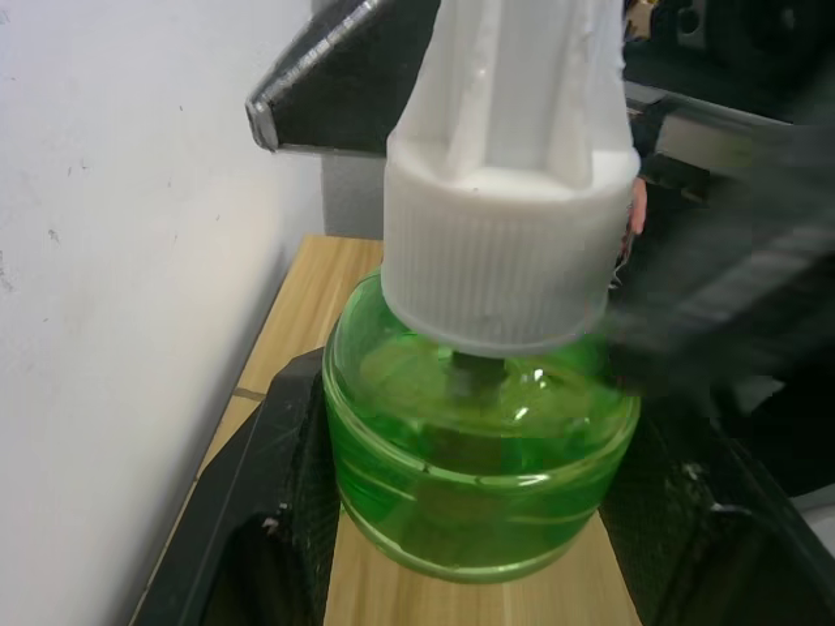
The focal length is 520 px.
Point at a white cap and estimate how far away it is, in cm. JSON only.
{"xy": [512, 168], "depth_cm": 5.3}
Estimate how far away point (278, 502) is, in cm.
5.7
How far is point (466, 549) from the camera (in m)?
0.067
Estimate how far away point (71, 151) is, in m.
0.220
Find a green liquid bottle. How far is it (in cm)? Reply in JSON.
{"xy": [476, 462], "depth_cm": 6.0}
